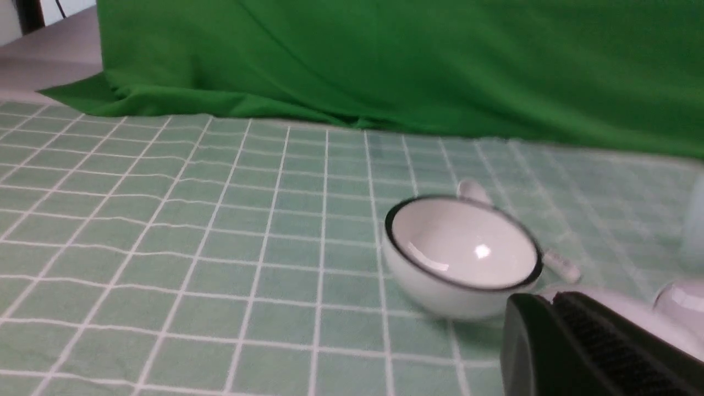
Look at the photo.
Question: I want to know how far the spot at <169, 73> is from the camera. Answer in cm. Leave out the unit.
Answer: 60.7

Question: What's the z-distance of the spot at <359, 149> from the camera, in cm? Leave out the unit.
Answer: 58.8

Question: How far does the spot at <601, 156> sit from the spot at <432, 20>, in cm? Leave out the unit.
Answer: 29.9

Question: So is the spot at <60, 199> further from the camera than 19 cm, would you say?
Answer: Yes

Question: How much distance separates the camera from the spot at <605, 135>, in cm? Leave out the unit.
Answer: 67.8

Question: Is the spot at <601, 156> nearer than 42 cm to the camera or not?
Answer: No

